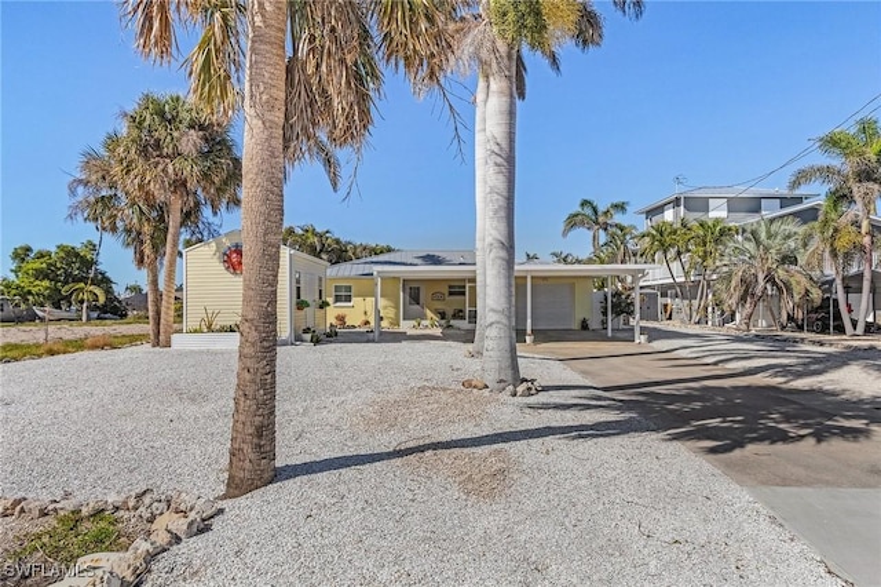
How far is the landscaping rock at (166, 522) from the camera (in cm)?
387.5
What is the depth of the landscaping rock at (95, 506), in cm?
419.5
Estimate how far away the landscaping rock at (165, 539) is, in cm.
350.0
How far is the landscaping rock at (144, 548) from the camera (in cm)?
332.4
